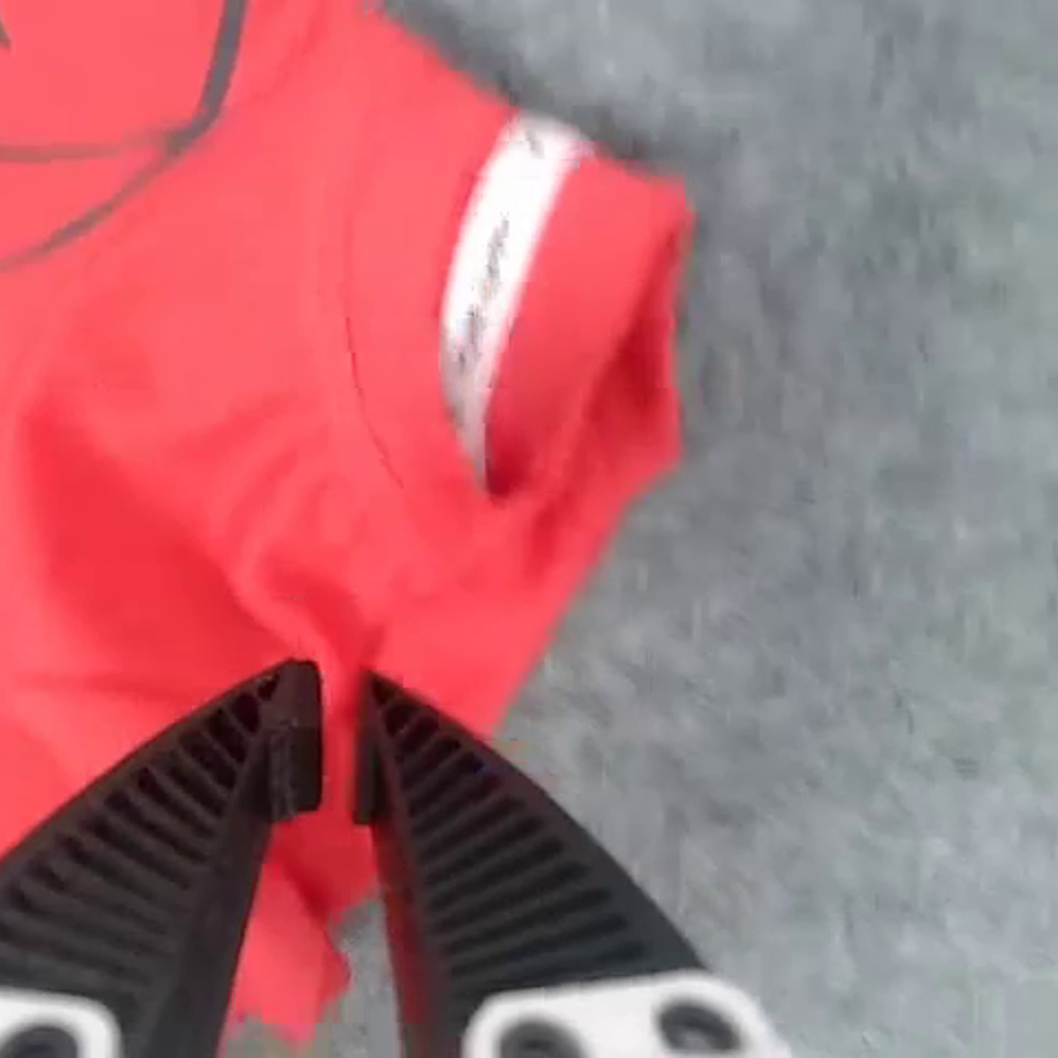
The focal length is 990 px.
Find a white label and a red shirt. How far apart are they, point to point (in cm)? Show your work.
White label: pixel (501, 267), depth ≈ 15.1 cm
Red shirt: pixel (104, 441), depth ≈ 16.9 cm
Gap across the image ≈ 7.0 cm
Depth gap = 16.9 - 15.1 = 1.8 cm
Total distance = sqrt(gap across the image^2 + depth gap^2) = sqrt(7.0^2 + 1.8^2) = 7.2 cm
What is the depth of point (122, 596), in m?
0.163
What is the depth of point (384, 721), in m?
0.122
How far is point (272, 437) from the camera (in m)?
0.164
